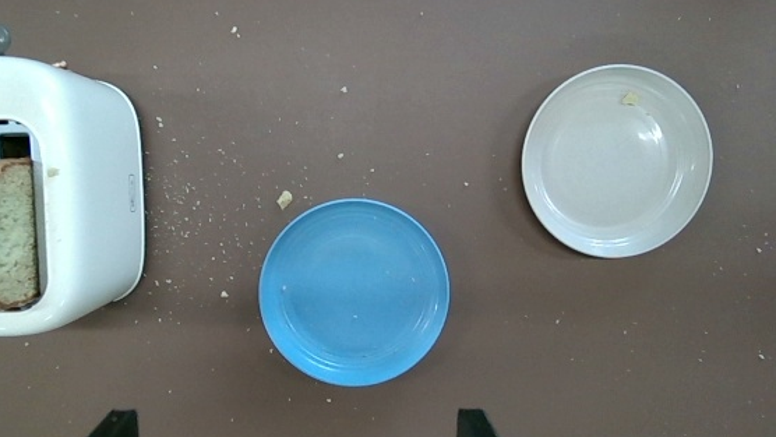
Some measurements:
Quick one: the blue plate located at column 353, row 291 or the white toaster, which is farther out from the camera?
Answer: the blue plate
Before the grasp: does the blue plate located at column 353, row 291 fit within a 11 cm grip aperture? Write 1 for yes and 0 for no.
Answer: 0
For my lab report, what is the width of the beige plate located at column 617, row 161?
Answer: about 20 cm
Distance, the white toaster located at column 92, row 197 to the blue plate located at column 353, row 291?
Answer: about 28 cm
